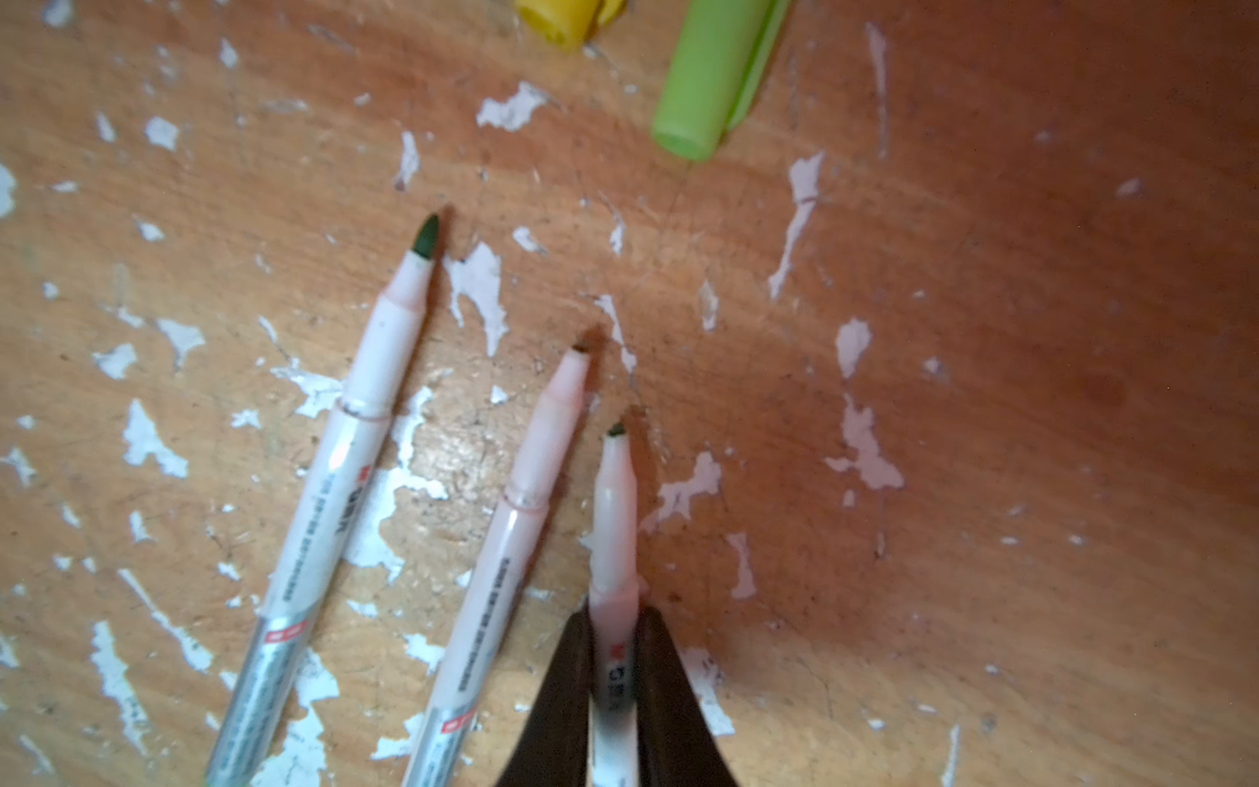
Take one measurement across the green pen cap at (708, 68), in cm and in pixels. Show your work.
True span ≈ 1.4 cm
Edge pixels: (673, 56), (757, 86)
Span in pixels = sqrt((757 - 673)^2 + (86 - 56)^2) = 89 px
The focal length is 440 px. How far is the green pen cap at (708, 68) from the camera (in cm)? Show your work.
Distance = focal length * true span / span in pixels = 440 * 1.4 / 89 = 6.9 cm
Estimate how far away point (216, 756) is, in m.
0.099
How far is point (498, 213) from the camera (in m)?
0.080
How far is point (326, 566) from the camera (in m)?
0.089
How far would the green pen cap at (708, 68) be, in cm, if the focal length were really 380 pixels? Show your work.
Distance = focal length * true span / span in pixels = 380 * 1.4 / 89 = 6.0 cm
